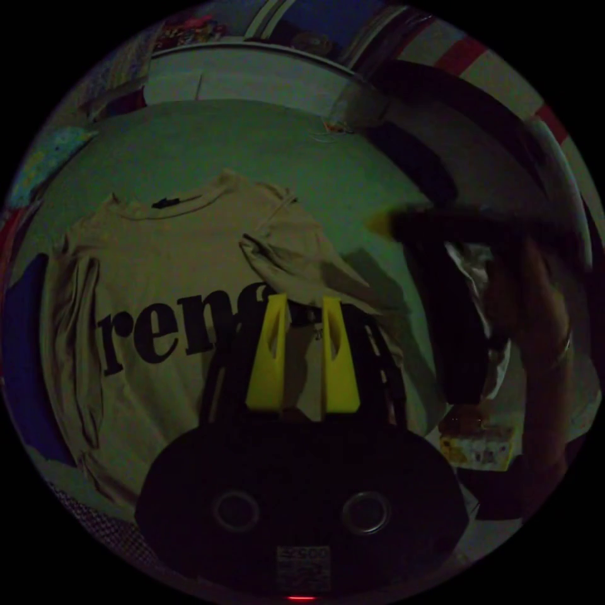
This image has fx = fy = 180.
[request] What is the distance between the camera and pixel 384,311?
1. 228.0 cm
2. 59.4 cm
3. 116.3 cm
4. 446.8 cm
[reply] 2
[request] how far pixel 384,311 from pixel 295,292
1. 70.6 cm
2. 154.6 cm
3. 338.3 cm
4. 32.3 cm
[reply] 4
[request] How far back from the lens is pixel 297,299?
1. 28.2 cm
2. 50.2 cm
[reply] 2
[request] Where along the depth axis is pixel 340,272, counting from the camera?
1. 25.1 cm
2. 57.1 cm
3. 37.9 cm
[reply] 2
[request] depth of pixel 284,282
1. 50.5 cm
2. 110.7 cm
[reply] 1
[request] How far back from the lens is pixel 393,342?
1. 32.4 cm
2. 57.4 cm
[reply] 2
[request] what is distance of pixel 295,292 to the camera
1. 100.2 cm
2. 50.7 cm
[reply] 2
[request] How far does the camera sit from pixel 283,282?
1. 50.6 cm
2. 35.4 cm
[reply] 1
